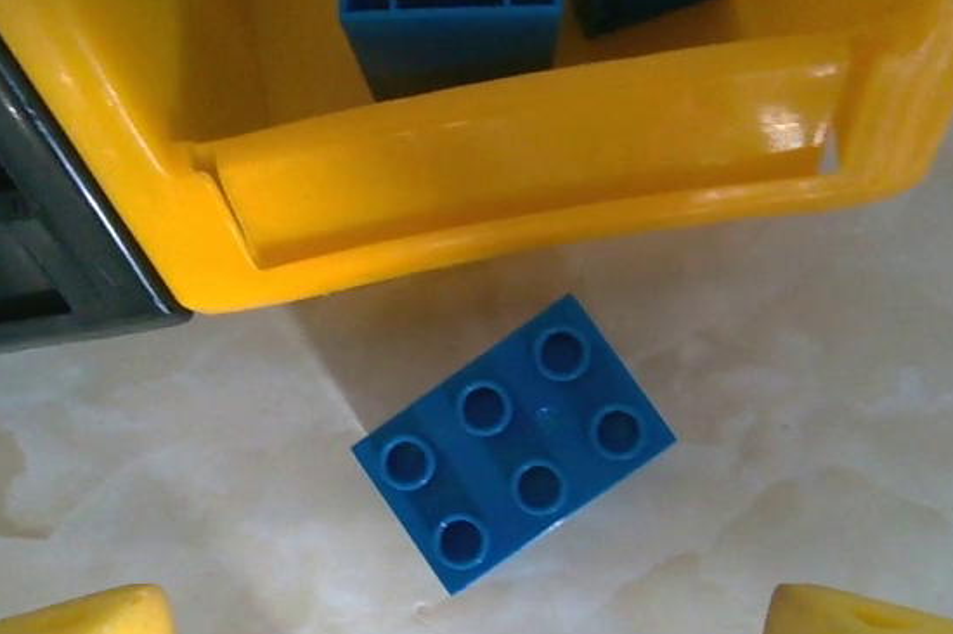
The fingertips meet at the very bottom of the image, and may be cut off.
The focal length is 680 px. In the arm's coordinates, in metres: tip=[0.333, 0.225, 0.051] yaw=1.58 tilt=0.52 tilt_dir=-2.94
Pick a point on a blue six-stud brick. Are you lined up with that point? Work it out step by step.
Blue six-stud brick: at (513, 442)
Where the gripper would land: (484, 577)
Error right in the image ≈ 0.005 m
Error up in the image ≈ 0.022 m
Image right, in the arm's axes = (cos(yaw), sin(yaw)) = (cos(1.58), sin(1.58)) = (-0.009, 1.000)
Image up, in the arm's axes = (-sin(yaw), cos(yaw)) = (-1.000, -0.009)
Move = error right × image right + error up × image up = 0.005 × (-0.009, 1.000) + 0.022 × (-1.000, -0.009) = (-0.022, 0.005) m
Goal = tip + move = (0.333, 0.225) + (-0.022, 0.005) = (0.311, 0.230) m
Distance to move = √((-0.022)² + 0.005²) = 0.023 m
Lined up (within 0.02 m)? 0.023 ≥ 0.02, so no
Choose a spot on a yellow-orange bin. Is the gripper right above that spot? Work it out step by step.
Yellow-orange bin: at (510, 151)
Where the gripper would land: (484, 577)
Error right in the image ≈ 0.006 m
Error up in the image ≈ 0.065 m
Image right, in the arm's axes = (cos(yaw), sin(yaw)) = (cos(1.58), sin(1.58)) = (-0.009, 1.000)
Image up, in the arm's axes = (-sin(yaw), cos(yaw)) = (-1.000, -0.009)
Move = error right × image right + error up × image up = 0.006 × (-0.009, 1.000) + 0.065 × (-1.000, -0.009) = (-0.065, 0.005) m
Goal = tip + move = (0.333, 0.225) + (-0.065, 0.005) = (0.268, 0.230) m
Distance to move = √((-0.065)² + 0.005²) = 0.065 m
Lined up (within 0.02 m)? 0.065 ≥ 0.02, so no
